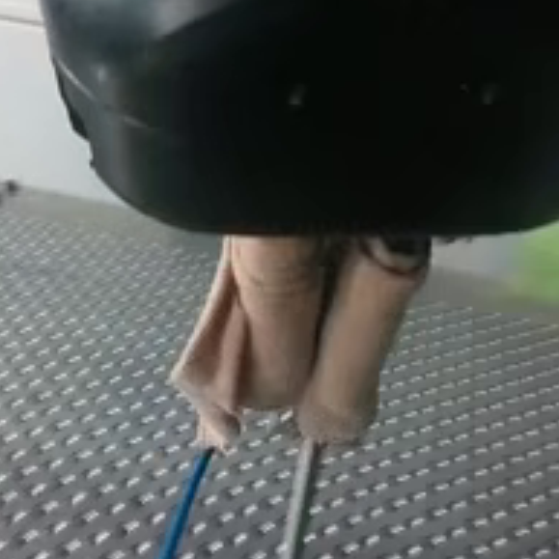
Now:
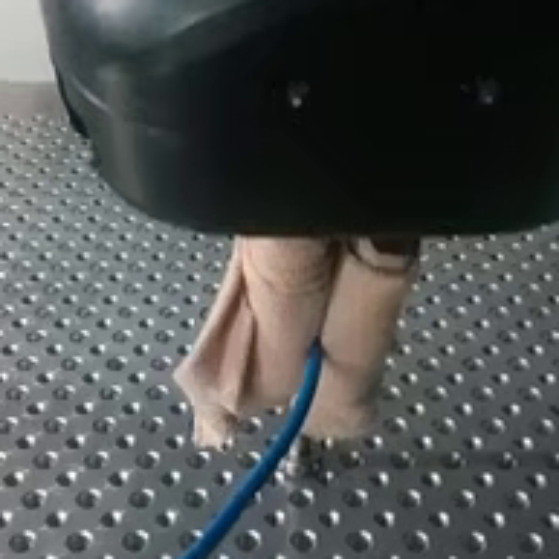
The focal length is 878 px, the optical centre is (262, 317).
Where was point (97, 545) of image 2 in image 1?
out of view
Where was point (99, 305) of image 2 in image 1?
[154, 415]
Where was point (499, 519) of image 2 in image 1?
out of view
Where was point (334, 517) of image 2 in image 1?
out of view
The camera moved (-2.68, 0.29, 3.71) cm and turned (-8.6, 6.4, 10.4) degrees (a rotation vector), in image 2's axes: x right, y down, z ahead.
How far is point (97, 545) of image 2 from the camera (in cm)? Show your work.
Same point in image 1: out of view, so can't triangulate
Depth by eye ~ 31.3 cm
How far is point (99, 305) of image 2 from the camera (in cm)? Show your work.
Same point in image 1: (154, 415)
Lens distortion: small
With the camera's turn undone = (154, 415) rotated by (8.6, -6.4, -10.4) degrees = (62, 311)
Parallax in x = 62 - 99 = -37 px
Pixels from centre = 62 - 262 = -200 px
Depth = (focal length * move right - pixels from centre * move ahead) / parallax = (878 * (-2.68) - (-200) * 3.71) / (-37) = (-2353.04 - (-742)) / (-37) = -1611.04 / (-37) = 43.5 cm
